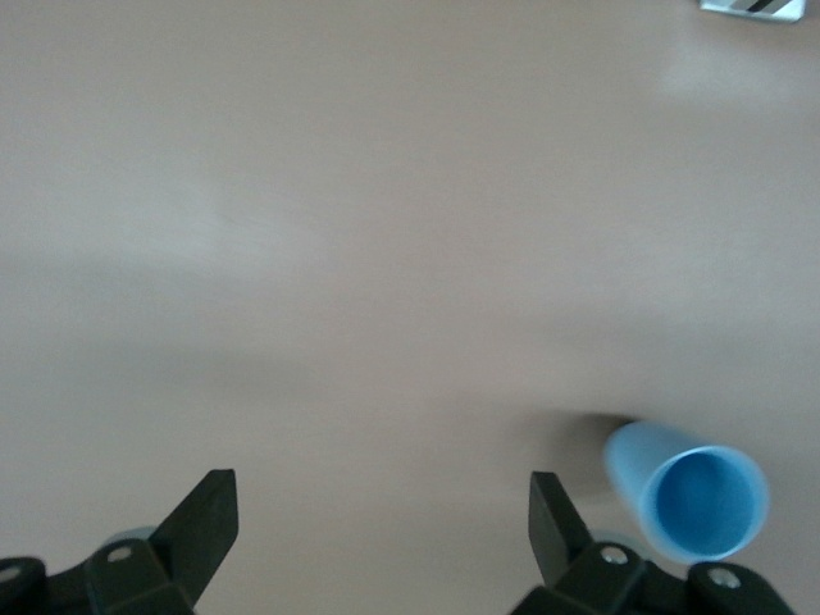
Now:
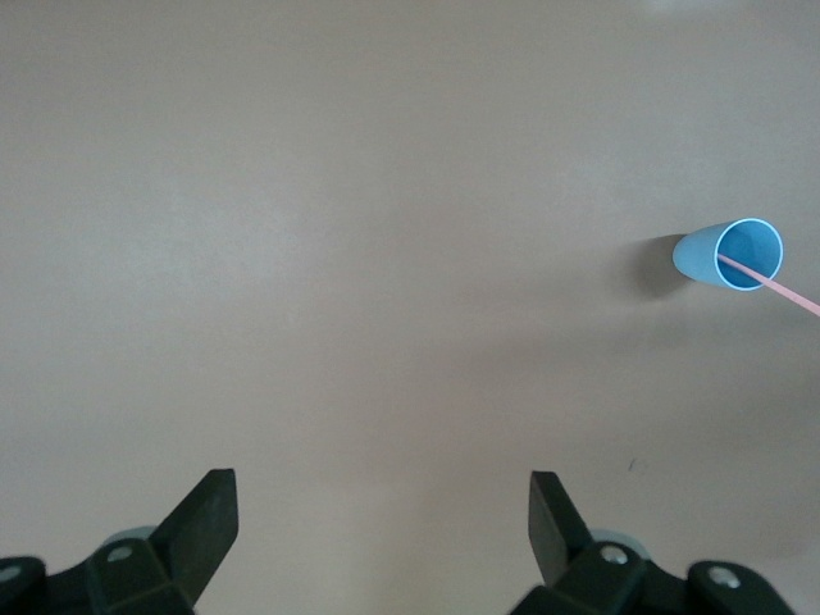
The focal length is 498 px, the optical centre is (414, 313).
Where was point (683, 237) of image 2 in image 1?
[629, 424]
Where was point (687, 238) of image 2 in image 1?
[632, 429]
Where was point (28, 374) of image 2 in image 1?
out of view
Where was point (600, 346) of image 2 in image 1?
[468, 546]
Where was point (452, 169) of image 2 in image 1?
[315, 238]
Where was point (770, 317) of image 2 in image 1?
hidden
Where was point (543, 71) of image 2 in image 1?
[481, 131]
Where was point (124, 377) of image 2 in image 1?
out of view
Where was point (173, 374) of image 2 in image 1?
out of view
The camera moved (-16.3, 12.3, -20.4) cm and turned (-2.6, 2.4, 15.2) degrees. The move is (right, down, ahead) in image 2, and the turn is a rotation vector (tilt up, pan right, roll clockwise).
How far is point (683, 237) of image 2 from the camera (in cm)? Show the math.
Same point in image 1: (629, 424)
Lens distortion: small
With the camera's turn undone = (629, 424) rotated by (2.6, -2.4, -15.2) degrees = (622, 343)
Shift in y = 343 − 237 = 106 px
Pixels from centre = 343 − 313 = 30 px
Depth = (focal length × move down − pixels from centre × move ahead) / shift = (498 × 12.3 − 30 × (-20.4)) / 106 = (6125.4 − (-612)) / 106 = 6737.4 / 106 = 63.6 cm
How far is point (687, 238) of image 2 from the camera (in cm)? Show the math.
Same point in image 1: (632, 429)
Lens distortion: small
With the camera's turn undone = (632, 429) rotated by (2.6, -2.4, -15.2) degrees = (626, 347)
Shift in y = 347 − 238 = 109 px
Pixels from centre = 347 − 313 = 34 px
Depth = (focal length × move down − pixels from centre × move ahead) / shift = (498 × 12.3 − 34 × (-20.4)) / 109 = (6125.4 − (-693.6)) / 109 = 6819 / 109 = 62.6 cm
